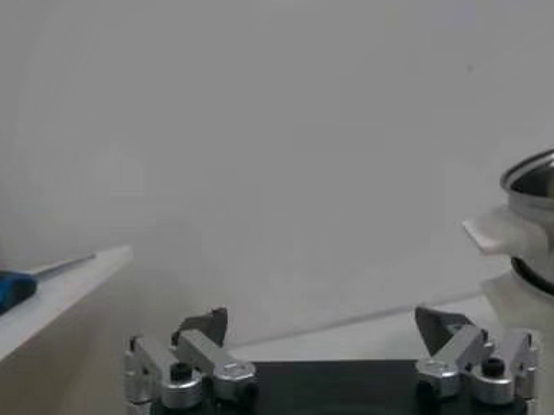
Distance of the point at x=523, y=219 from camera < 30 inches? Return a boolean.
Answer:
true
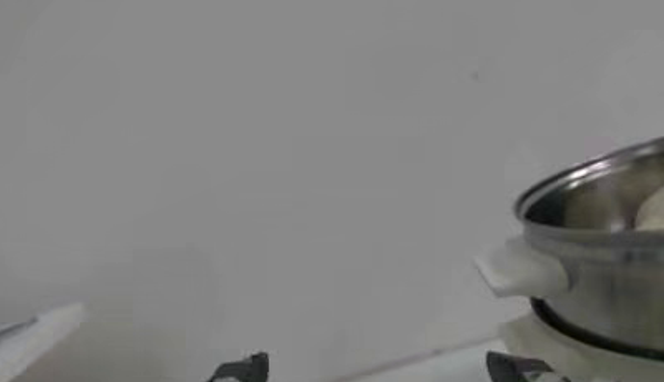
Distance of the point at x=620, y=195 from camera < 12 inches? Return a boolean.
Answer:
false
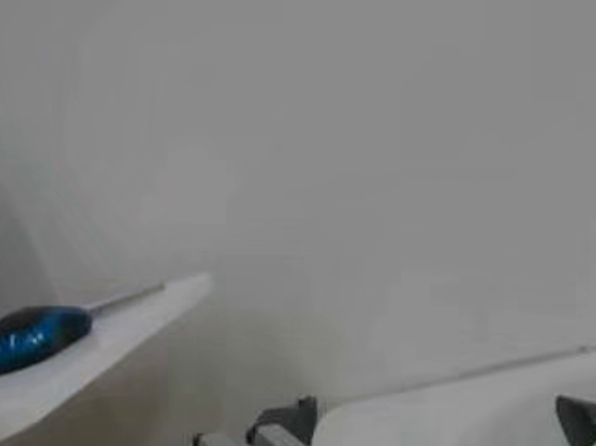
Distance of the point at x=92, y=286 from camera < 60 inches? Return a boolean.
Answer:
true
